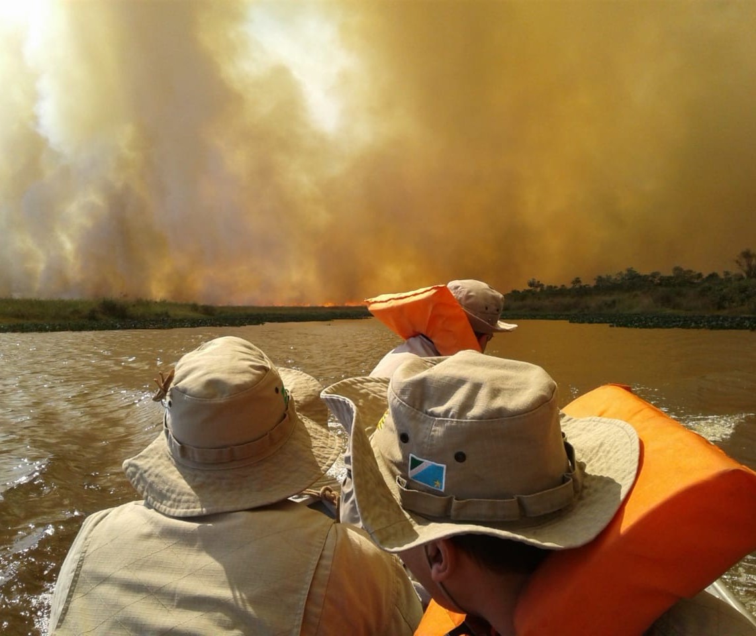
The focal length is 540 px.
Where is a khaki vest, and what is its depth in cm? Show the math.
Location: (226, 577)
Edge pixels: (63, 571), (410, 586)
Span in pixels = √((410 − 63)² + (586 − 571)²) = 347 px
Actual span ≈ 47.5 cm
Depth = focal length × actual span ÷ span in pixels = 540 × 47.5 ÷ 347 = 73.9 cm
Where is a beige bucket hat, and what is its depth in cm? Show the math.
Location: (480, 454)
Edge pixels: (326, 402), (632, 479)
Span in pixels = √((632 − 326)² + (479 − 402)²) = 316 px
Actual span ≈ 32.7 cm
Depth = focal length × actual span ÷ span in pixels = 540 × 32.7 ÷ 316 = 55.9 cm
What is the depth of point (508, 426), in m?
0.527
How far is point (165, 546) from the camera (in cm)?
75.1
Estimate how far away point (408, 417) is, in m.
0.566
